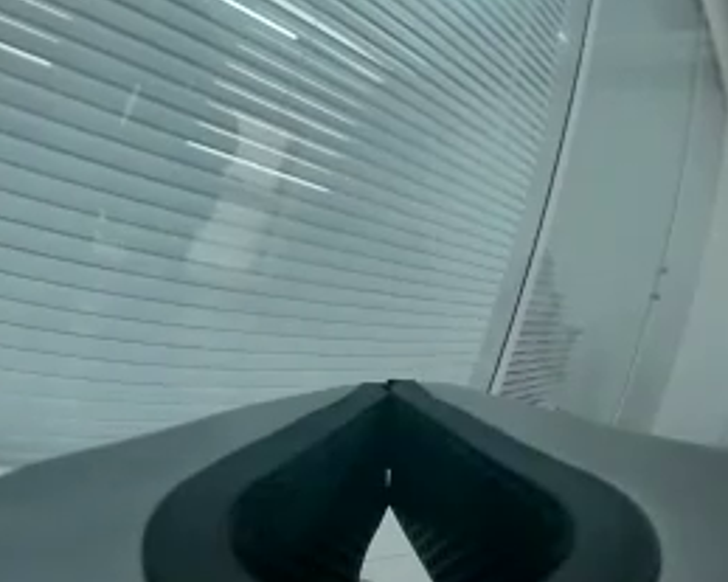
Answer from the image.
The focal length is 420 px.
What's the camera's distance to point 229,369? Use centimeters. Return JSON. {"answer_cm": 46.0}
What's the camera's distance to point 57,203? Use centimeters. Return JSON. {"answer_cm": 30.6}
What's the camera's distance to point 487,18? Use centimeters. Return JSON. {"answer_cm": 50.5}
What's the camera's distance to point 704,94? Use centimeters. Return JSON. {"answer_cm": 132.3}
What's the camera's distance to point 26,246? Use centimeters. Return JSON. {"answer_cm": 30.2}
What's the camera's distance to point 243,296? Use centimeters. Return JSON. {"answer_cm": 44.1}
